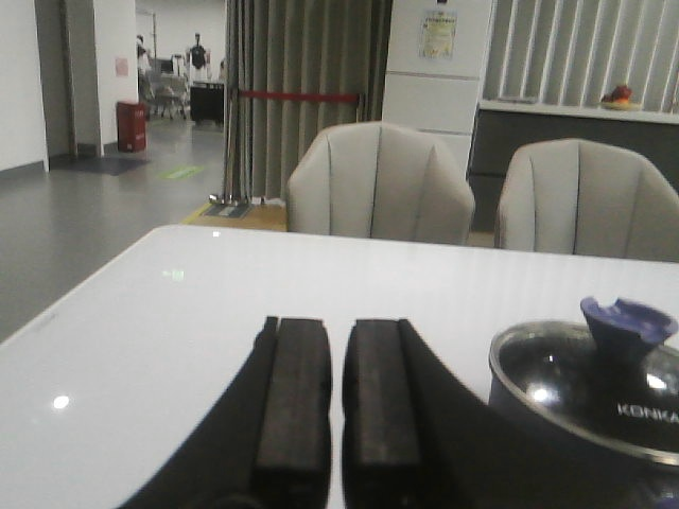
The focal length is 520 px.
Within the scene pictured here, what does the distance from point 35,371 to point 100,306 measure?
104 mm

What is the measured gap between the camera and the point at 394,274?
790mm

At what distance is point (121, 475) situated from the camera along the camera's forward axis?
1.221ft

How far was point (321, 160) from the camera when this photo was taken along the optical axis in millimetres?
1373

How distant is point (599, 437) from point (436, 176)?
1.097 meters

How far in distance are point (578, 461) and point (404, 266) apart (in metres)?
0.519

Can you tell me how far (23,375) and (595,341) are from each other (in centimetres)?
47.4

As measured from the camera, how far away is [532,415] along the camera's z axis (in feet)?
1.088

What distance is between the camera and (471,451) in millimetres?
73

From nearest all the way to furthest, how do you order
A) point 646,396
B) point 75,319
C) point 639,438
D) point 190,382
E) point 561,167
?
1. point 639,438
2. point 646,396
3. point 190,382
4. point 75,319
5. point 561,167

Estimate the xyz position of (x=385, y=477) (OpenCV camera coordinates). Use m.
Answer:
(0.007, 0.037, 0.079)

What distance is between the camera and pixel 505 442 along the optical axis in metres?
0.076

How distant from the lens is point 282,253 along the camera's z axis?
2.720ft

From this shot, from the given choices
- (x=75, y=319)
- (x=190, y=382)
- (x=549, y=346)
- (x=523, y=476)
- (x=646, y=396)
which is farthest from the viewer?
(x=75, y=319)

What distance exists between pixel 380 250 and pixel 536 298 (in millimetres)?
263

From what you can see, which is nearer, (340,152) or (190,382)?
(190,382)

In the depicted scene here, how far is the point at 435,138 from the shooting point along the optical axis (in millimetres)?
1432

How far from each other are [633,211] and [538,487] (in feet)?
4.807

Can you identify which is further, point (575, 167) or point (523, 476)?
point (575, 167)

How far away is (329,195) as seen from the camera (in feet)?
4.571

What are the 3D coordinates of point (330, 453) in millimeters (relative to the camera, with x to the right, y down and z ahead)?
(-2, 35, 82)

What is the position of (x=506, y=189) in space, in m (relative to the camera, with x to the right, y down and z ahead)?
(0.422, -0.106, 1.326)

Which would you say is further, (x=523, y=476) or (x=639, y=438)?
(x=639, y=438)
